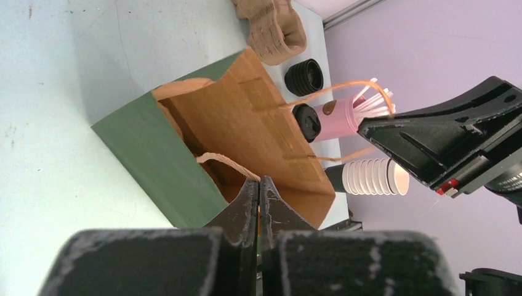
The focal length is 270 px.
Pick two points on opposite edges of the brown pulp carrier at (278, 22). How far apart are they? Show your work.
Real size ≈ 12.3 cm
Edges: (249, 34), (298, 15)
Apparent size = √((298 − 249)² + (34 − 15)²) = 53 px
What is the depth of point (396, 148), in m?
0.247
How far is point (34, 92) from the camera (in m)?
0.352
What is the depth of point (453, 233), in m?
0.727
